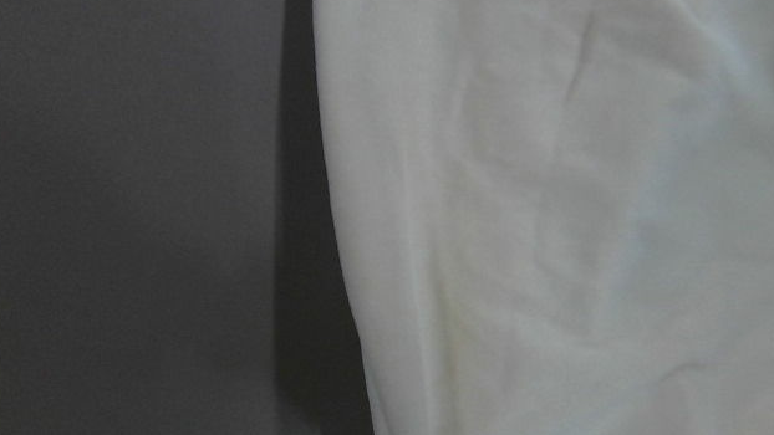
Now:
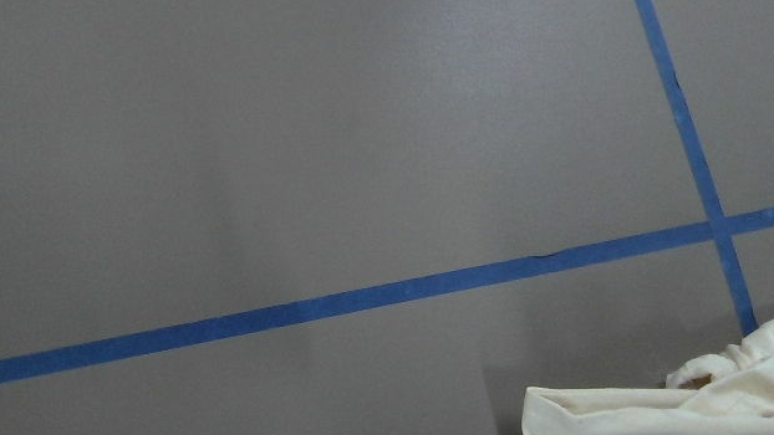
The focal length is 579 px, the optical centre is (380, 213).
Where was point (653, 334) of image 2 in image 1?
out of view
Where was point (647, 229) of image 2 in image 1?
out of view
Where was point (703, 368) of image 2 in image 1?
out of view
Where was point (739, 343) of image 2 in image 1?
out of view
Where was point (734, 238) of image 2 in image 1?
out of view
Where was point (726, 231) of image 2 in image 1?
out of view
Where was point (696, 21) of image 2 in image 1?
out of view
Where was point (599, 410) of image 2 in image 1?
out of view
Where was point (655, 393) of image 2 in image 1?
out of view
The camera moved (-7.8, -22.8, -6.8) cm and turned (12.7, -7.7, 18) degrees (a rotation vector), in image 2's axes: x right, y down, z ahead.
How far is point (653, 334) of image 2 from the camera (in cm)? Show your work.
Same point in image 1: out of view, so can't triangulate
Estimated depth ≈ 28.5 cm
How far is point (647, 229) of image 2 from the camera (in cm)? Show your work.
Same point in image 1: out of view, so can't triangulate
Estimated depth ≈ 29.6 cm
